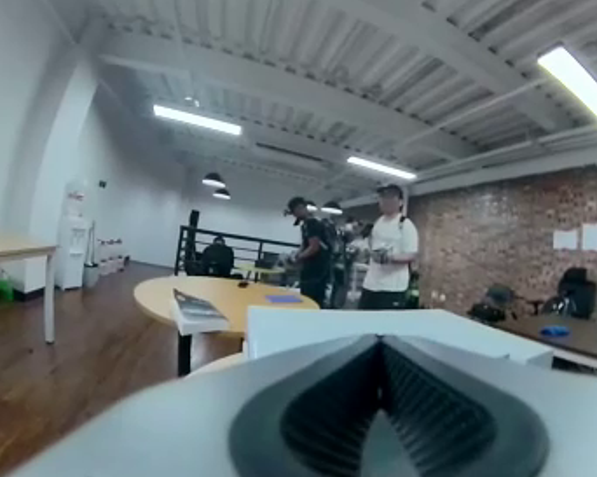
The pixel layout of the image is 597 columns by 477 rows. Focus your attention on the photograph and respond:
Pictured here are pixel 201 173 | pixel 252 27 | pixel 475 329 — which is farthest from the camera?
pixel 201 173

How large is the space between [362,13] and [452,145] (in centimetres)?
249.6

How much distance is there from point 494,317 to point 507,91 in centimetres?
242.4

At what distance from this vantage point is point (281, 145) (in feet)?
14.368

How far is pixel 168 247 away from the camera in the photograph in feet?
16.567

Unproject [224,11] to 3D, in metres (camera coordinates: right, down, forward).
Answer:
(-0.750, -1.874, 1.810)

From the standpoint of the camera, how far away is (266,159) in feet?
16.435

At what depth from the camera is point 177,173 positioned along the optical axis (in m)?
4.885

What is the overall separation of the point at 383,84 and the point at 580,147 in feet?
7.740

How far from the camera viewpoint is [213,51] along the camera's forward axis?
7.828 feet

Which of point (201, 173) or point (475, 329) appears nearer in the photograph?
point (475, 329)

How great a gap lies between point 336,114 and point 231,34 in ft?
4.443

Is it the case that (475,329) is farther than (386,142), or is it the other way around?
(386,142)

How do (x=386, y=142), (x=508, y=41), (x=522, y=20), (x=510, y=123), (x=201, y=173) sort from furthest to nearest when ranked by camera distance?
(x=201, y=173) > (x=386, y=142) > (x=510, y=123) > (x=508, y=41) > (x=522, y=20)

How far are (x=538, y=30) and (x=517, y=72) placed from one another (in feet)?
1.704

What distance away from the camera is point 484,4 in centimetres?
104.7

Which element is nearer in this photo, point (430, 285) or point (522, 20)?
point (522, 20)

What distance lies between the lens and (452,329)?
0.399 meters

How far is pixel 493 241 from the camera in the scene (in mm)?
2875

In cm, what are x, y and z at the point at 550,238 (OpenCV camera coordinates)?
(274.3, 8.1, 206.0)

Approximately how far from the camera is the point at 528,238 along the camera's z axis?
7.733 feet

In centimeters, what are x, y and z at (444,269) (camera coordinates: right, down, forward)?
(227.0, 55.1, 373.1)

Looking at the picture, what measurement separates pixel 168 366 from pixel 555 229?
388.1 centimetres
